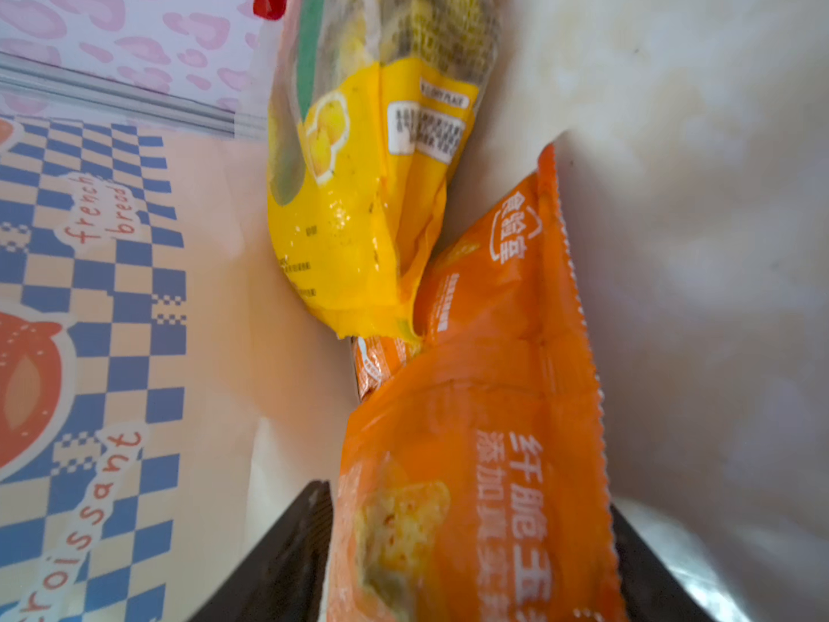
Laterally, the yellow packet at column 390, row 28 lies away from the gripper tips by 0.6 inches to the left.
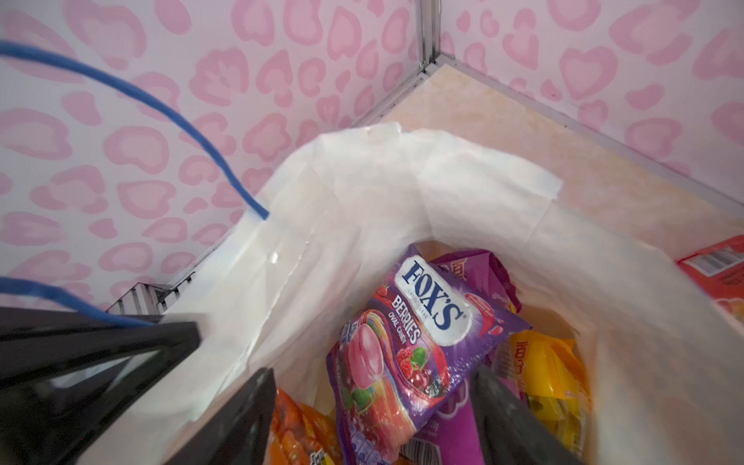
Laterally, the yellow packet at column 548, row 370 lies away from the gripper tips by 5.7 inches to the right.
